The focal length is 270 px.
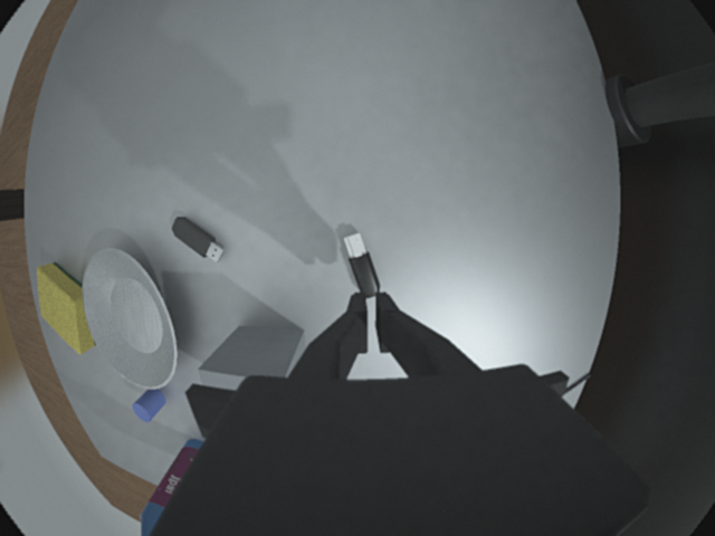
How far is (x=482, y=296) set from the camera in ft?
0.671

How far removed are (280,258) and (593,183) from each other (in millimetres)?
309

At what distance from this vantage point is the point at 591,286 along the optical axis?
0.206 metres

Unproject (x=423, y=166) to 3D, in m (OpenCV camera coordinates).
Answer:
(0.050, -0.075, 0.184)

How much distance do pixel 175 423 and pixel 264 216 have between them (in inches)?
10.97

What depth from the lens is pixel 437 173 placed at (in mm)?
185

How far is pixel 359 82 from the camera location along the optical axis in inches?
6.69

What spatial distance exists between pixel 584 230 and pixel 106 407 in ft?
2.158

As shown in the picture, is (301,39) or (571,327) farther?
(571,327)

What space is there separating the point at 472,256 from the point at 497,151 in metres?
0.090

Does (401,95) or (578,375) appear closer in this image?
(401,95)

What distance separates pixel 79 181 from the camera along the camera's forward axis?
6.83 inches

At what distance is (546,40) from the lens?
0.154 m

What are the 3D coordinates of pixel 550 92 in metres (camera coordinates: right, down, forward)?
(0.186, -0.169, 0.168)

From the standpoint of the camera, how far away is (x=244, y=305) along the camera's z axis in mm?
203

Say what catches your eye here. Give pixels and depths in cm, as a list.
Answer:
- plug [362, 266]: 18.6 cm
- USB stick [197, 238]: 18.1 cm
- sponge [66, 306]: 16.5 cm
- cylinder [149, 404]: 19.6 cm
- plate [129, 319]: 20.1 cm

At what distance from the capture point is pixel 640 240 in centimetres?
23.1

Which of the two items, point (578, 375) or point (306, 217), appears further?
point (578, 375)
